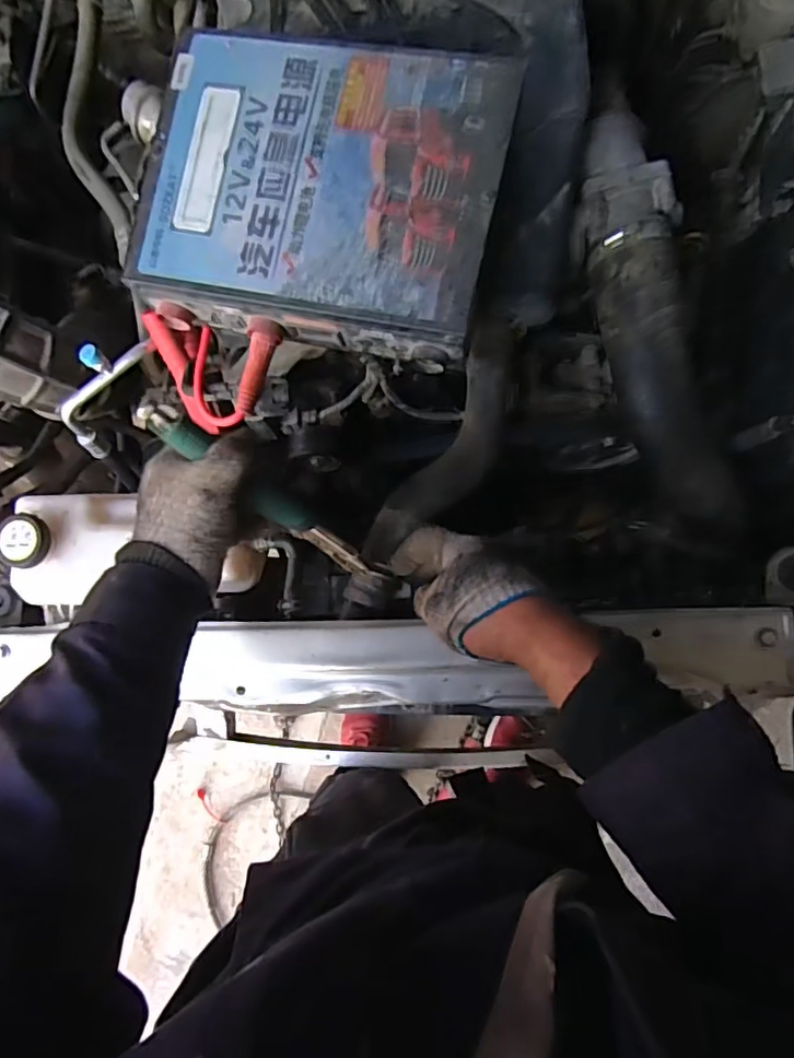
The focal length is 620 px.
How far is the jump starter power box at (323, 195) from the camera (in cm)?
51.5
